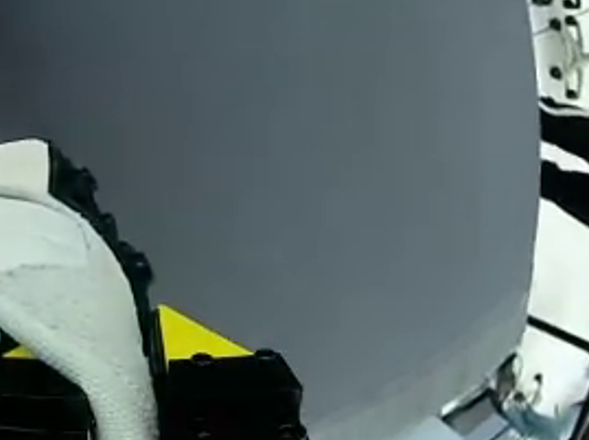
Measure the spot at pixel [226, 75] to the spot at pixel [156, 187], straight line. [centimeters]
10.3 cm or so.
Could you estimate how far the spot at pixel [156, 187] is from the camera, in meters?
Roughly 0.340 m.
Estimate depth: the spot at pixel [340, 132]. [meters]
Close to 0.413 m.
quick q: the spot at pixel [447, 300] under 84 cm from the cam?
yes
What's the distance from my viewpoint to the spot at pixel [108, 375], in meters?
Somewhere near 0.082 m.
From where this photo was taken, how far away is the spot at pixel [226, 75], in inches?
Roughly 13.6 in.
